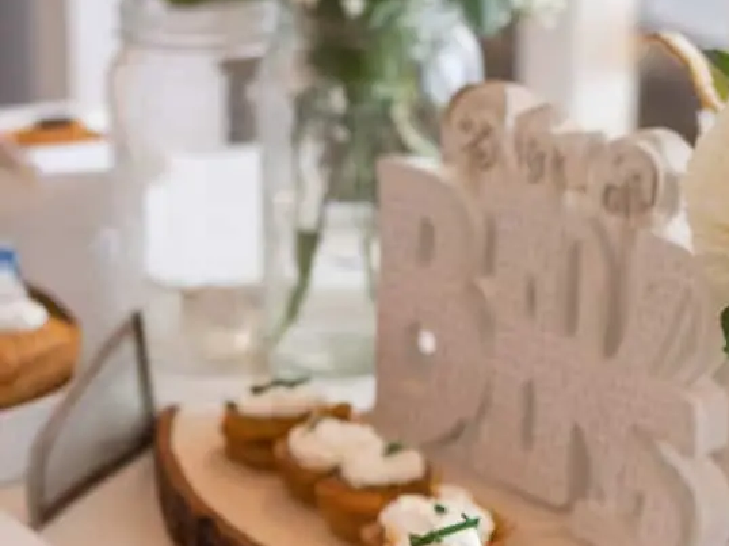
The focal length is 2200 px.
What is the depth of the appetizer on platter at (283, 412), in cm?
153.2
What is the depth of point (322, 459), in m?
1.479
